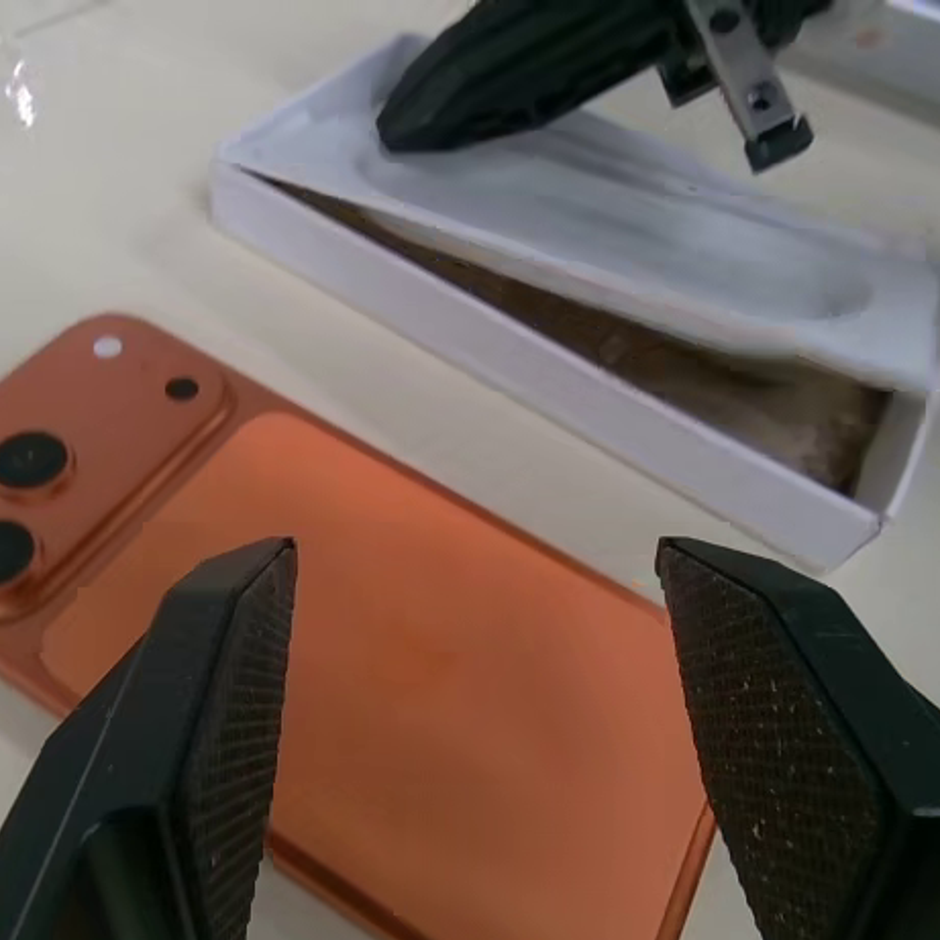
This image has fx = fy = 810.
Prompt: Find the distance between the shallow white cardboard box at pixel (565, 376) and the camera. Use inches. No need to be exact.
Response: 7 inches.

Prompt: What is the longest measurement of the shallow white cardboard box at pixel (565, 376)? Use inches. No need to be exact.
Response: 7 inches.

